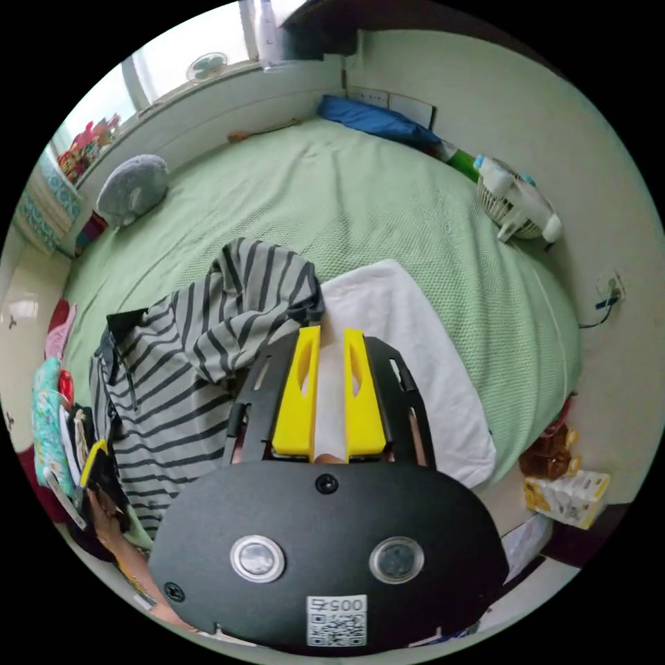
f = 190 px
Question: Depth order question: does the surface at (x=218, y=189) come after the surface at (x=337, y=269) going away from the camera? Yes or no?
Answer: yes

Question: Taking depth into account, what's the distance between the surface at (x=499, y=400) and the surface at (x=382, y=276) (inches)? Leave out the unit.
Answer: 11.6

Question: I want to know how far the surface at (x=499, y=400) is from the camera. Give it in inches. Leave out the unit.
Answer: 9.8

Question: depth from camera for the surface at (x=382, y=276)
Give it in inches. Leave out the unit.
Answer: 10.0

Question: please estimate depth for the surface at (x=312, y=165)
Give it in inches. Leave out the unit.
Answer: 17.6

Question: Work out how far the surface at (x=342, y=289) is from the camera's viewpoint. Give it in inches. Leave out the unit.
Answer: 9.4

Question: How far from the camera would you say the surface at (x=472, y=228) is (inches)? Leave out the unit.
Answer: 13.1

